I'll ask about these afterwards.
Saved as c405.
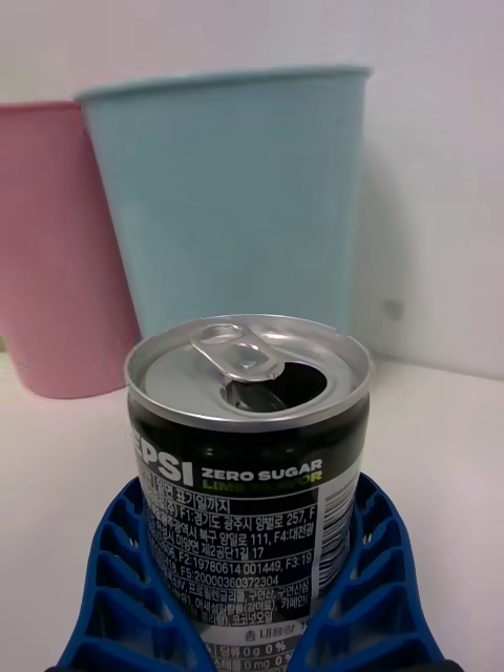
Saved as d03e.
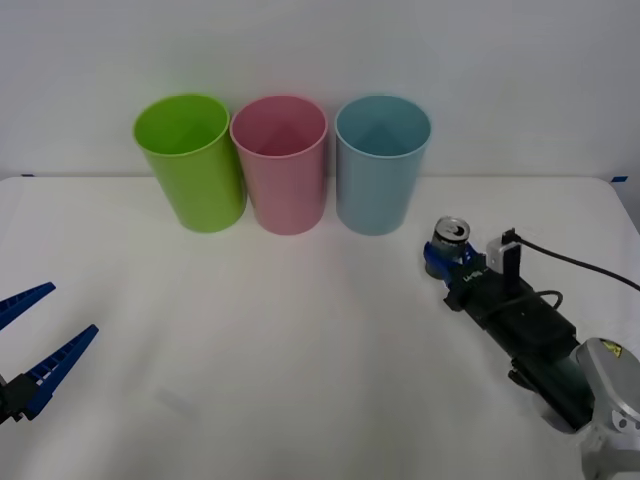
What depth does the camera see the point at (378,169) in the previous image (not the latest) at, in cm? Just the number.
29.5
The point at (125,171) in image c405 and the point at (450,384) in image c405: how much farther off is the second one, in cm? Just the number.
13.6
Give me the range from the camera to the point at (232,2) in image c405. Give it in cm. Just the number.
28.6
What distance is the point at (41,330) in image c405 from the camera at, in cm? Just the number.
31.2
